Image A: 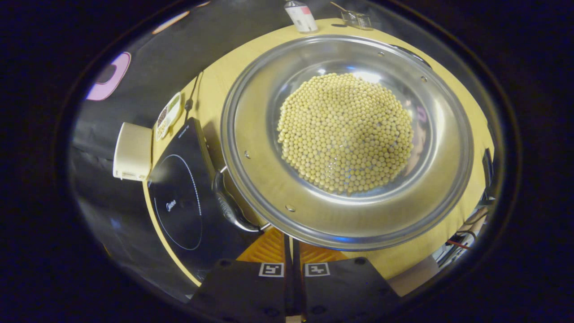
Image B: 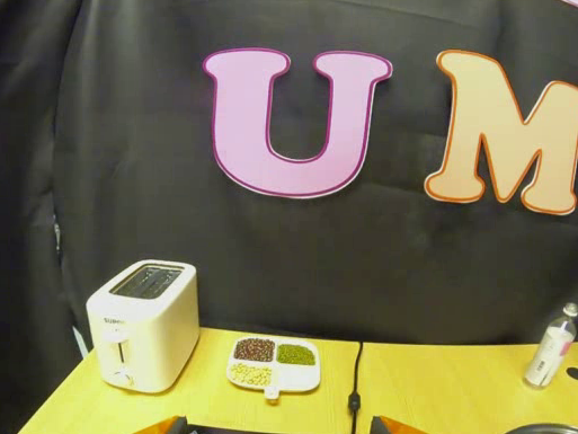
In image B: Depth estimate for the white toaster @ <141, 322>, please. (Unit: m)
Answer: 0.418
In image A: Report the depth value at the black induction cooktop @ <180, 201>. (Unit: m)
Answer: 0.194
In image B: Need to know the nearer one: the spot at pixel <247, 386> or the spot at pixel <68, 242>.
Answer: spot at pixel <247, 386>
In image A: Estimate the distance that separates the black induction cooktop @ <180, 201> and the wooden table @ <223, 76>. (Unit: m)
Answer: 0.353
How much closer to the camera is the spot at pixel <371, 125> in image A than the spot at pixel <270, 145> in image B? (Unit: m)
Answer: 0.452
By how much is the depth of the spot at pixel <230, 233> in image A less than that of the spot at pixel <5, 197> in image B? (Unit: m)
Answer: 0.388
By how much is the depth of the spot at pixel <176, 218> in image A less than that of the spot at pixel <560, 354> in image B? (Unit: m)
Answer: 0.250
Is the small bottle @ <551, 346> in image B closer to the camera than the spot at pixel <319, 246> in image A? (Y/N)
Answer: N
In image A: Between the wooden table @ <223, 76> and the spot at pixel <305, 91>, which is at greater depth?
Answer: wooden table @ <223, 76>
